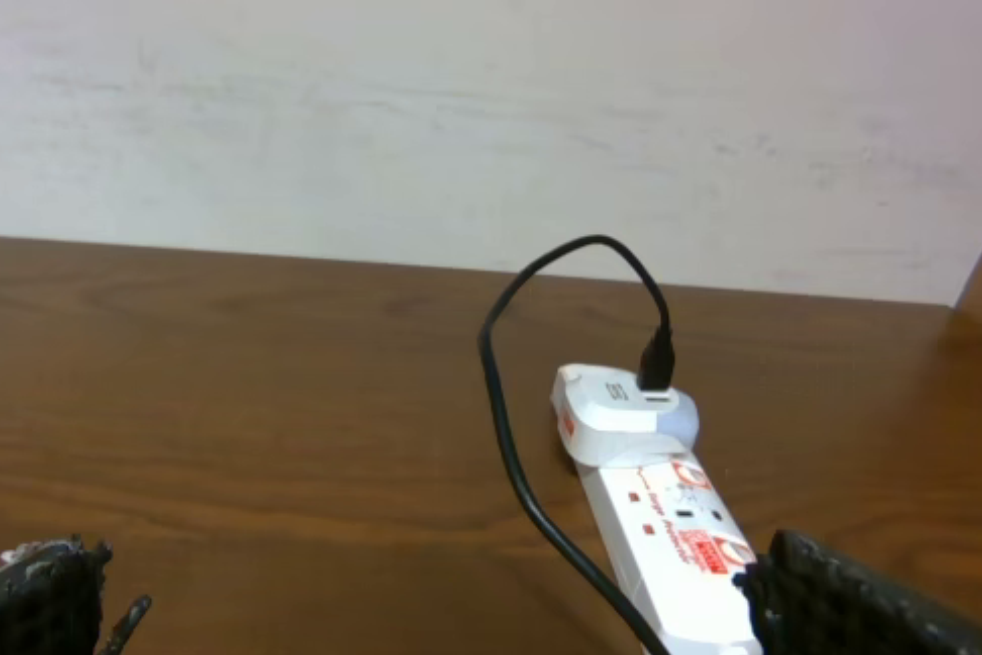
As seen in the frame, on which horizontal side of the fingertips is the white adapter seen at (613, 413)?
right
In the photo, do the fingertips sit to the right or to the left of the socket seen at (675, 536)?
left
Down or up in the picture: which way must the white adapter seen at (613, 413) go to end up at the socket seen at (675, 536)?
down
